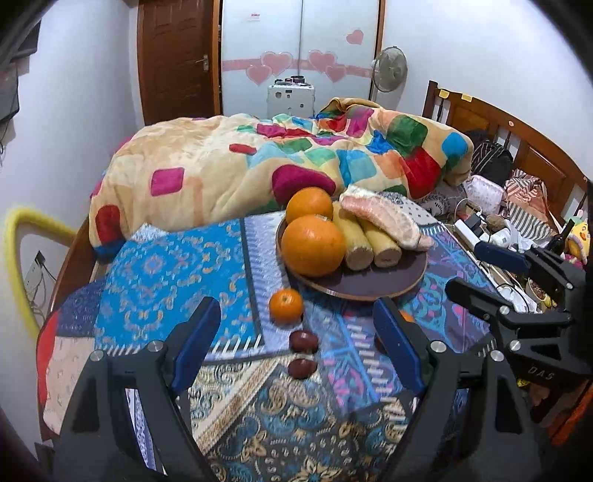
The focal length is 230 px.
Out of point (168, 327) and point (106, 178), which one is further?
point (106, 178)

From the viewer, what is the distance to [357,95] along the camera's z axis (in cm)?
187.0

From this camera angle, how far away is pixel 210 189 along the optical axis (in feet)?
1.586

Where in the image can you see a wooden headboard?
(519, 137)

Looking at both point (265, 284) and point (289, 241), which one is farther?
point (265, 284)

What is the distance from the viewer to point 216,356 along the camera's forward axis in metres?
0.180

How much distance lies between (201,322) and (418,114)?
2000 mm

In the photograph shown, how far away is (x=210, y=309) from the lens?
98mm

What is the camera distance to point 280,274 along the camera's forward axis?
0.853 ft

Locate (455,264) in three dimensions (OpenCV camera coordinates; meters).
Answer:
(0.230, 0.037, 0.272)

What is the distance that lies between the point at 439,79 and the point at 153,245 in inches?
74.88

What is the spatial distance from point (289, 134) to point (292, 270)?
2.603ft

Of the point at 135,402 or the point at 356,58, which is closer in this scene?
the point at 135,402

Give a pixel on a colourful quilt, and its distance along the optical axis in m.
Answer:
(259, 163), 0.496 m

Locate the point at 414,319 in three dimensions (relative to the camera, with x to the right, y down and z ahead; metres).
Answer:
(0.126, 0.086, 0.210)

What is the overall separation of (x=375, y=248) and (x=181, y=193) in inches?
17.11

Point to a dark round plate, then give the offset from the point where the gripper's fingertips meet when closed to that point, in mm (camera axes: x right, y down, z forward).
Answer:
[371, 285], offset (81, 17, 107)

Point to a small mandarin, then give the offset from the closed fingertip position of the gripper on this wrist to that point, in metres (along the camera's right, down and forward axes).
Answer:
[285, 305], offset (-0.010, 0.026, 0.071)

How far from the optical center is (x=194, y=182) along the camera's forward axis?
483 millimetres

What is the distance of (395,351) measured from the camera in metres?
0.081

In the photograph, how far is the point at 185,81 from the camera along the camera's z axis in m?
1.801
